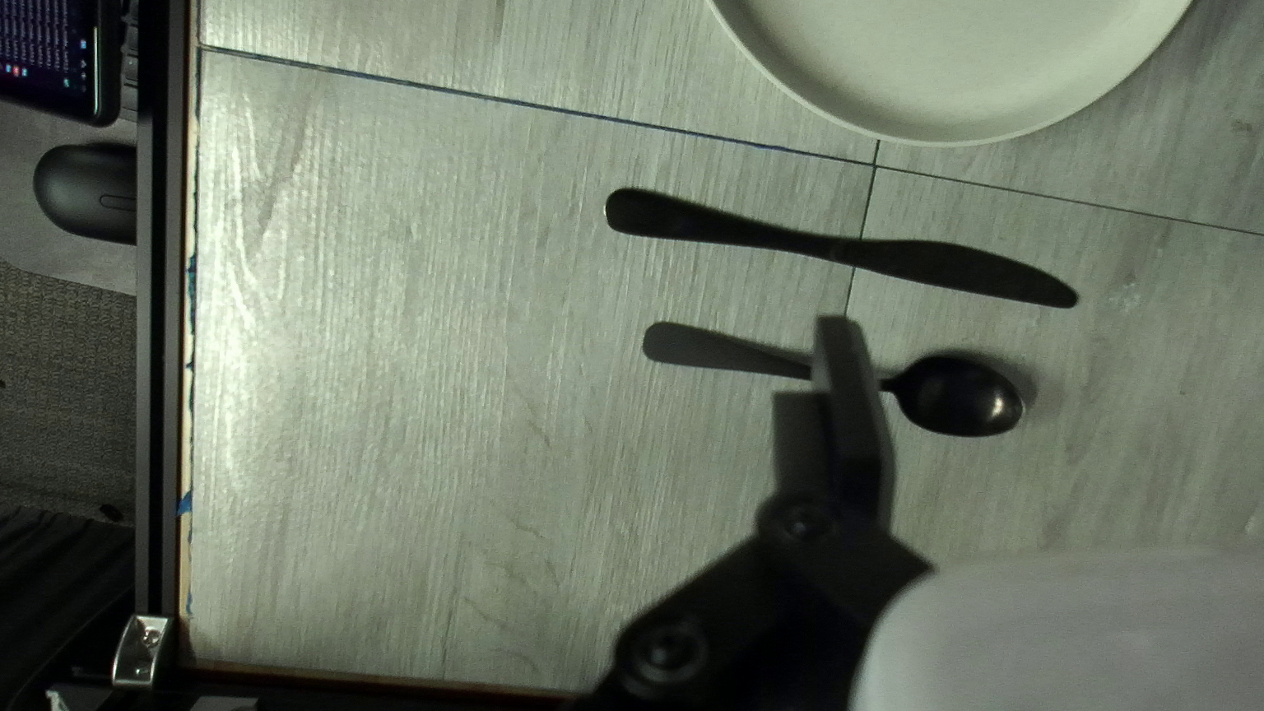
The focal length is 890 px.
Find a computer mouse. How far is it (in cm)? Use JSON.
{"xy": [85, 192], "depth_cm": 82.3}
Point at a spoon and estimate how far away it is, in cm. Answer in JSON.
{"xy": [962, 394], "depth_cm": 45.7}
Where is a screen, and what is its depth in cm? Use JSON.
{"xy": [40, 1], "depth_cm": 36.4}
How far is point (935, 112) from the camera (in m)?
0.416
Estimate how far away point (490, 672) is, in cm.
47.5
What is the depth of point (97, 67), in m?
0.363
